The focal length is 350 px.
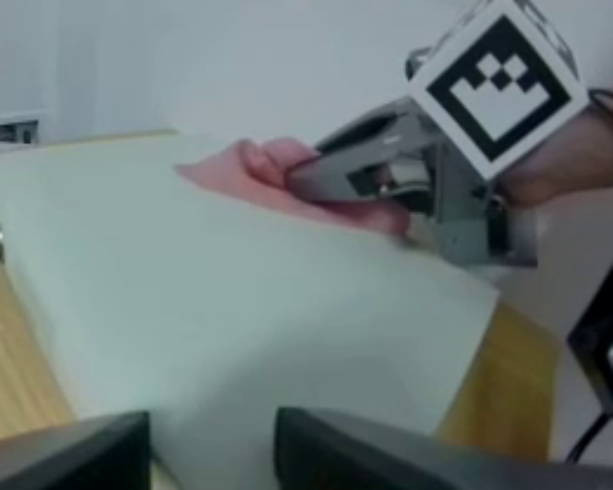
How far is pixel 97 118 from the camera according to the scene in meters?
0.692

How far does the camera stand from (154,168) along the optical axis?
19.9 centimetres

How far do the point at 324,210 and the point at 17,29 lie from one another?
707 millimetres

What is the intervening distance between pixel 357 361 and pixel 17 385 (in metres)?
0.166

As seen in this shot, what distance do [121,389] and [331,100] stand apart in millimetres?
383

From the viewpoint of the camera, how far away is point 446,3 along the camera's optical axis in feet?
1.024

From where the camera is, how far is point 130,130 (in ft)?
2.067

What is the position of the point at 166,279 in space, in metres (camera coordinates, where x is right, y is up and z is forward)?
(-0.055, -0.014, 0.132)

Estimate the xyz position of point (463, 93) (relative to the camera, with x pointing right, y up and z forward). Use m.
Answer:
(0.077, 0.071, 0.165)

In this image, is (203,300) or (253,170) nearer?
(203,300)

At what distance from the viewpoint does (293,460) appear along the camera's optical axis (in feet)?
0.314

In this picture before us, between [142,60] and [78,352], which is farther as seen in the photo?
[142,60]

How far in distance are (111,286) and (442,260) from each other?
0.231 meters

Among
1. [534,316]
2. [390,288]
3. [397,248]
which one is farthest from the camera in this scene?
[534,316]

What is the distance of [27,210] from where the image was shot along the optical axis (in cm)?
14.1

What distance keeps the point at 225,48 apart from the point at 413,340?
0.465 m

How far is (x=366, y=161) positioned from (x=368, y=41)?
0.217 metres

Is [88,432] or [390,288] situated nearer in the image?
[88,432]

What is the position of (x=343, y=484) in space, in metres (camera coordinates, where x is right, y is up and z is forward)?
(0.011, -0.054, 0.074)

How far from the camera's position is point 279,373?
124 mm

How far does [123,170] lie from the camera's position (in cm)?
18.4

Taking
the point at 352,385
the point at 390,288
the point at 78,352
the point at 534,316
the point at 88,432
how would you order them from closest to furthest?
the point at 88,432
the point at 78,352
the point at 352,385
the point at 390,288
the point at 534,316

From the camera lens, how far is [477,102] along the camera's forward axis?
165 mm
